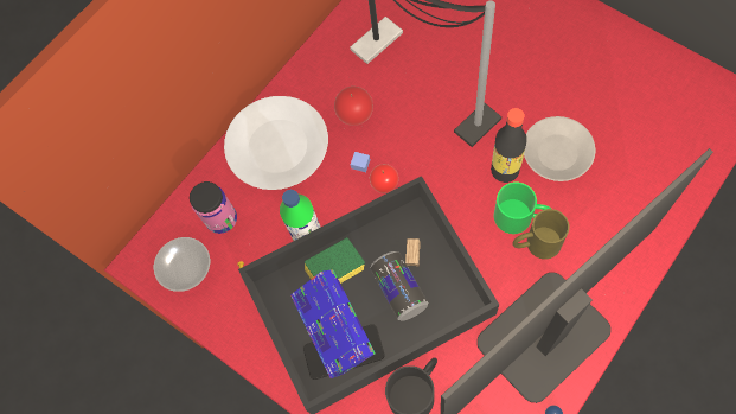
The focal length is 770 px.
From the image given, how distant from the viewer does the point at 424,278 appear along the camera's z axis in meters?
1.52

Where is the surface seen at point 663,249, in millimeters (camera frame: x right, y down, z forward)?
(586, 85, 1504)

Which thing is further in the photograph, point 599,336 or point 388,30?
point 388,30

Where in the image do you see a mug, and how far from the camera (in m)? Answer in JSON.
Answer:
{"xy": [411, 392], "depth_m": 1.438}

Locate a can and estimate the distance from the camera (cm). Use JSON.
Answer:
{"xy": [398, 286], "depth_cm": 145.0}

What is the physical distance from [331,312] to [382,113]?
0.50m

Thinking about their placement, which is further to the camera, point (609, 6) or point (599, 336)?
point (609, 6)

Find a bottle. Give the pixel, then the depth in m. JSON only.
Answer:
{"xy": [298, 214], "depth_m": 1.431}

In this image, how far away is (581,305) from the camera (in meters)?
1.20

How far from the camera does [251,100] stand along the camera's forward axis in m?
1.75

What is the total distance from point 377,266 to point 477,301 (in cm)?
20.8

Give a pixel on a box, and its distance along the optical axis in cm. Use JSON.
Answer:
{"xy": [332, 323], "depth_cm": 137.6}

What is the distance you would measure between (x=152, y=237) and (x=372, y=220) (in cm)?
45.5

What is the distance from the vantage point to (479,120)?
1.60 metres

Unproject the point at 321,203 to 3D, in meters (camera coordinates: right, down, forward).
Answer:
(-0.095, -0.007, 1.603)

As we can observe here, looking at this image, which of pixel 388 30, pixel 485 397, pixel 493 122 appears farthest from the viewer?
pixel 388 30

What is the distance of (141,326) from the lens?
2372 millimetres

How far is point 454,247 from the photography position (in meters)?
1.50

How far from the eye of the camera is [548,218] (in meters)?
1.50

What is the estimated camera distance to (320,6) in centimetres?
177.5

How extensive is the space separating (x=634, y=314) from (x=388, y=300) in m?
0.48
